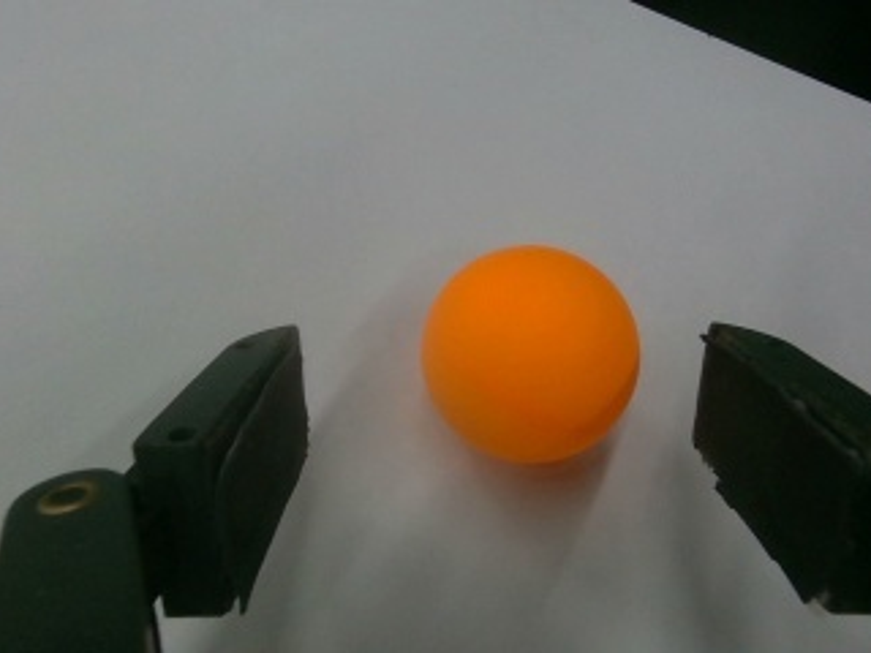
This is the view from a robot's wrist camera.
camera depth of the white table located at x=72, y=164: 14.8 cm
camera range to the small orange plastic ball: 9.6 cm
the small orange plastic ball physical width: 3.7 cm
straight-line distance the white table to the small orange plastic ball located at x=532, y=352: 12.8 cm
